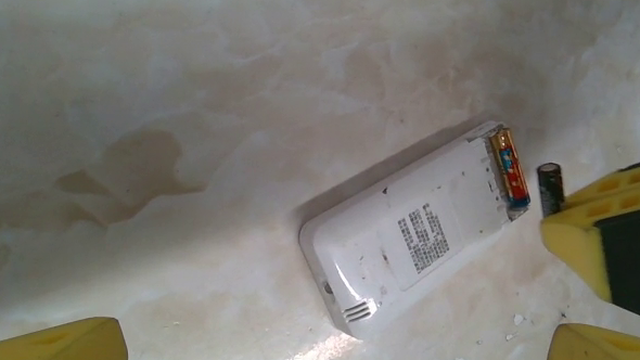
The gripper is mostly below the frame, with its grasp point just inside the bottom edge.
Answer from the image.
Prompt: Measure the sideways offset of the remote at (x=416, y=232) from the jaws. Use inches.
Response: About 1.3 in to the right.

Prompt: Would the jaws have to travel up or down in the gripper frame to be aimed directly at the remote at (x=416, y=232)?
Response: Go down.

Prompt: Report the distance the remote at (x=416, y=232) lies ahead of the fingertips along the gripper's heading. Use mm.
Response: About 87 mm along the axis.

